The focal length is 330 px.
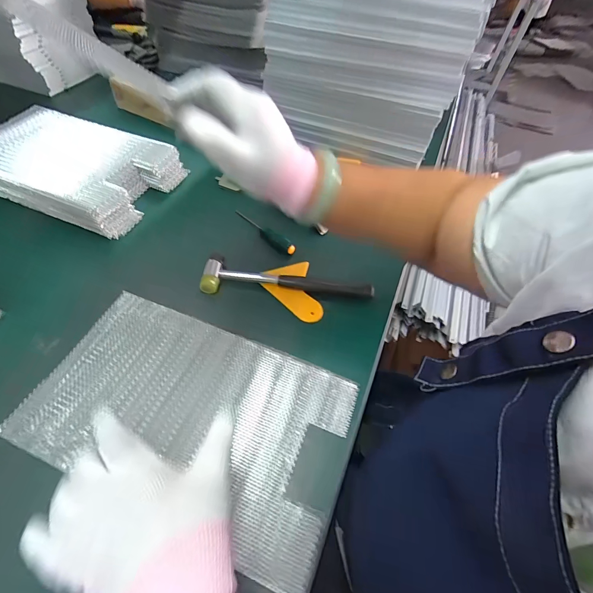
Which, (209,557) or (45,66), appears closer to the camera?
(209,557)

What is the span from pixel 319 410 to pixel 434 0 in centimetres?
58.3

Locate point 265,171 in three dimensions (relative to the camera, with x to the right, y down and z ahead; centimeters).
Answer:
(-2.7, -10.8, 28.1)

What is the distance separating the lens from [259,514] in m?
0.317

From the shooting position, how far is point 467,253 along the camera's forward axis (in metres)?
0.336

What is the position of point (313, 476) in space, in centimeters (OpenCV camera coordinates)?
(1.6, 17.8, 34.1)

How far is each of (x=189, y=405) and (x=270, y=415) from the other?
0.090m

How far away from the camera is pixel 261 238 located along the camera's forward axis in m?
0.530

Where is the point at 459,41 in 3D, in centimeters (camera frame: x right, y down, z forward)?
(24.0, -37.7, 49.0)

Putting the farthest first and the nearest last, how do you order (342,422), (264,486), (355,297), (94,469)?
(355,297), (342,422), (264,486), (94,469)

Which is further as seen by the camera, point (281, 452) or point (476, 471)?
point (281, 452)

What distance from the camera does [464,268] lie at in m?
0.344

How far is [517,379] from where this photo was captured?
21.4 centimetres

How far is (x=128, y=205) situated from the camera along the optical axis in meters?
0.515

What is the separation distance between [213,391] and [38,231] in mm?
407

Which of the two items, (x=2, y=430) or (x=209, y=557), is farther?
(x=2, y=430)

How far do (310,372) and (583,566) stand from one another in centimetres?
26.8

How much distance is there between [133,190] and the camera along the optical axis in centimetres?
56.6

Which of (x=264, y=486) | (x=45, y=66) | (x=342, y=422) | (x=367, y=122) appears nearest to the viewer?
(x=264, y=486)

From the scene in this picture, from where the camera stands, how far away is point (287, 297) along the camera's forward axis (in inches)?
18.24

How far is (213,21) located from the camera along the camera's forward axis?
76.4cm

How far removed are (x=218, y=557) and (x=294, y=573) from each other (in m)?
0.140

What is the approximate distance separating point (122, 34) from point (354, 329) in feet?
3.863
